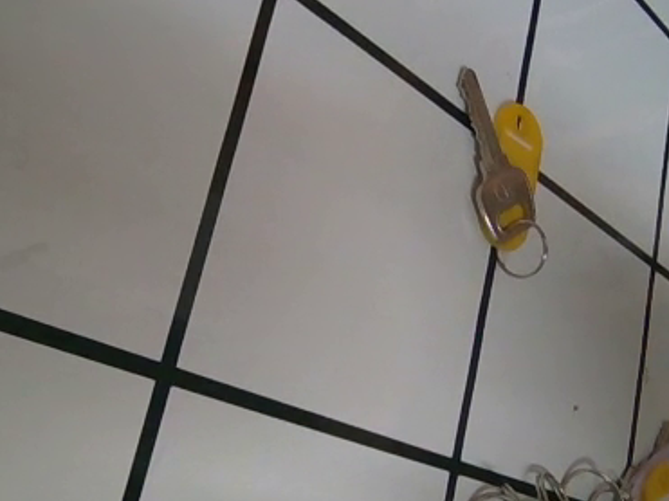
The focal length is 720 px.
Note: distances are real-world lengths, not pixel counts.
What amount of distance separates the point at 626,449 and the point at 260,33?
205 mm

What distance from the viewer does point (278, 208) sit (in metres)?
0.172

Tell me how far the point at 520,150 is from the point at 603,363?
8.7cm

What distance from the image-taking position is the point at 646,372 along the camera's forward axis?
0.948ft

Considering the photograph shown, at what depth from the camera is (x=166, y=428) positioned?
14.6 cm

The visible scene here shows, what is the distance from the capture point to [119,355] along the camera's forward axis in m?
0.140

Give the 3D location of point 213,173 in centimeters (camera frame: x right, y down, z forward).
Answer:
(-2.7, -1.7, 16.0)

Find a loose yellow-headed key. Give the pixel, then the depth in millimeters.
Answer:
[509,166], 230 millimeters

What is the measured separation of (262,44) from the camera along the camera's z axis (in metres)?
0.173

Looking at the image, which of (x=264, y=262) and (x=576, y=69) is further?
(x=576, y=69)

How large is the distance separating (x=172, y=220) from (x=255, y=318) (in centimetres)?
3.0

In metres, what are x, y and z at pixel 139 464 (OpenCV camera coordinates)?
(-0.040, 0.044, 0.141)

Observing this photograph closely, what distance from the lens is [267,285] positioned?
16.8cm

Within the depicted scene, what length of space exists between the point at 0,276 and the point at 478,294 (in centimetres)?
14.2

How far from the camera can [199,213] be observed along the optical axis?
157 mm

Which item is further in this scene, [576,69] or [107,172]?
[576,69]

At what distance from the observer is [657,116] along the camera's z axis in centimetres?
31.0
